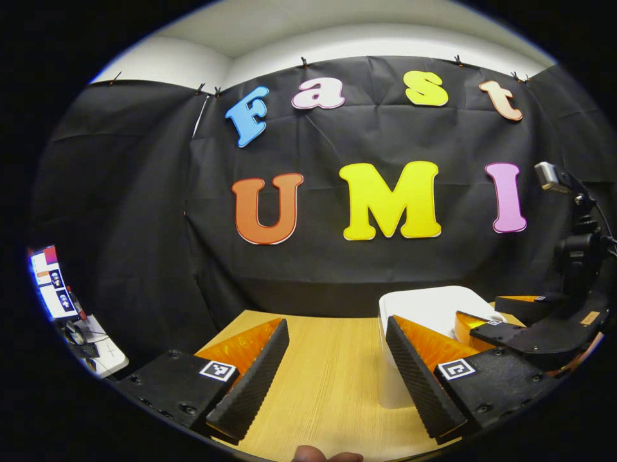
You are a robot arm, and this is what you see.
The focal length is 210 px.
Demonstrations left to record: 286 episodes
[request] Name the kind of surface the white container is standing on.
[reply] A light wooden table.
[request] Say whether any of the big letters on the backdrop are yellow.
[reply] Yes, some are yellow.
[request] If I'm looking through this camera, how far away is point (344,160)? Tell me briefly.
[reply] The camera is separated from point (344,160) by 63.7 cm.
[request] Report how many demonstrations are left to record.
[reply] 286 episodes
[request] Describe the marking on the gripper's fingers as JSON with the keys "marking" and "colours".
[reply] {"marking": "square tag", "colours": ["black", "white"]}
